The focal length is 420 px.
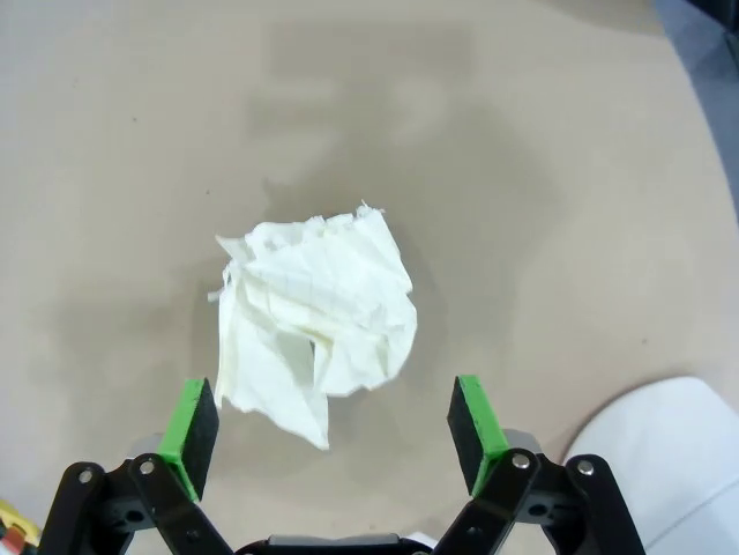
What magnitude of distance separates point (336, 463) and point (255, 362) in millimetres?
110

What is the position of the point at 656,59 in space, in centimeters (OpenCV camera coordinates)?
(13.3, -10.6, 14.1)

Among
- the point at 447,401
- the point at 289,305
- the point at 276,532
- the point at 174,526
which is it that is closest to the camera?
the point at 174,526

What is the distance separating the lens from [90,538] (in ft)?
0.22

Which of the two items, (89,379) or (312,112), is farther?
(89,379)

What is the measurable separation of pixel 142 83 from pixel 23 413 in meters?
0.22

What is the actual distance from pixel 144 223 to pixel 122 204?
14mm

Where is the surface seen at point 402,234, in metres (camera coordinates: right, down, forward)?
(0.013, -0.022, 0.169)

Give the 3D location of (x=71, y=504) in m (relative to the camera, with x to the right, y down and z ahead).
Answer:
(-0.068, 0.049, 0.069)

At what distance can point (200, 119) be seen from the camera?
0.14 metres

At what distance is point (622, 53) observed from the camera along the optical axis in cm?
14.1

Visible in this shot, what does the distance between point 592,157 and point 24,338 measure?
0.30m

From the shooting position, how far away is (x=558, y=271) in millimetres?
181

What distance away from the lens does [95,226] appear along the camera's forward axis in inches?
6.20

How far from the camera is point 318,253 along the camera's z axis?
131 millimetres

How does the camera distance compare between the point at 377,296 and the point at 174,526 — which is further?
the point at 377,296

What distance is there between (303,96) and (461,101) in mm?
60

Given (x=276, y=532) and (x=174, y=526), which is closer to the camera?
(x=174, y=526)

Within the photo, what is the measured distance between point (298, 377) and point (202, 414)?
0.03 meters

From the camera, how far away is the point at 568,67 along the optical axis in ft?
0.47

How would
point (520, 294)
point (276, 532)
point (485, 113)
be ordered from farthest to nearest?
1. point (276, 532)
2. point (520, 294)
3. point (485, 113)

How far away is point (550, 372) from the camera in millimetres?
205

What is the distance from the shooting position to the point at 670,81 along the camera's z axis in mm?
145
